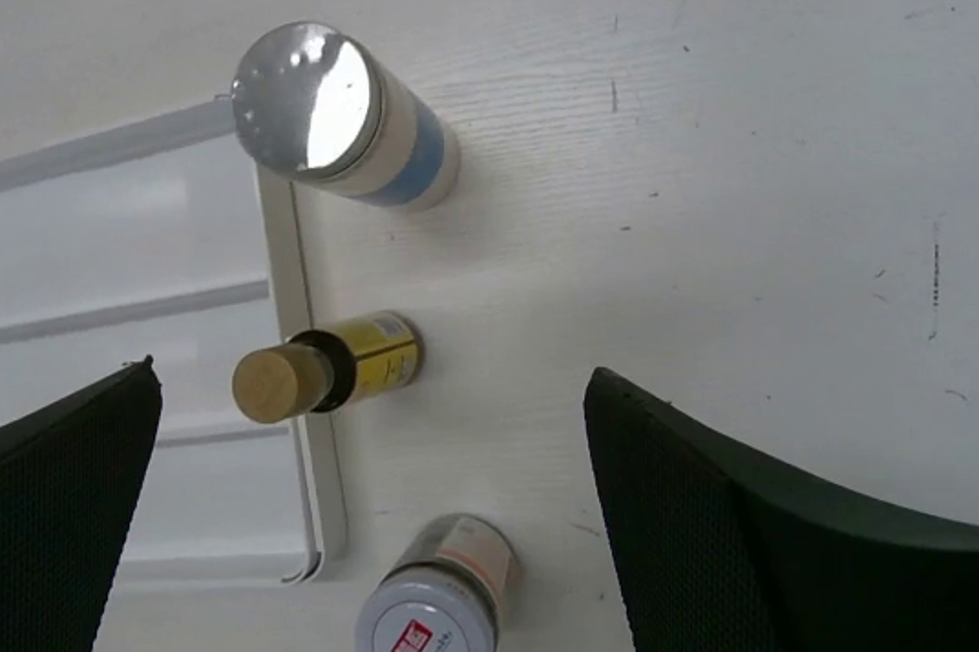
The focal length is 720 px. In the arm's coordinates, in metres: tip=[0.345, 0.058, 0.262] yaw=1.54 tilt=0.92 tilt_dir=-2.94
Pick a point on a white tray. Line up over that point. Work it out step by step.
White tray: at (64, 262)
Where the gripper would land: (522, 329)
Offset right in the picture ≈ -0.295 m
Offset up in the picture ≈ 0.038 m
Picture right, in the arm's axes = (cos(yaw), sin(yaw)) = (cos(1.54), sin(1.54)) = (0.031, 1.000)
Picture up, in the arm's axes = (-sin(yaw), cos(yaw)) = (-1.000, 0.031)
Move = offset right · picture right + offset up · picture up = -0.295 · (0.031, 1.000) + 0.038 · (-1.000, 0.031) = (-0.047, -0.294) m
New position = tip + move = (0.345, 0.058) + (-0.047, -0.294) = (0.298, -0.236) m
Length of the move = √((-0.047)² + (-0.294)²) = 0.298 m
Lined up before moving (within 0.02 m)? 0.298 ≥ 0.02, so no
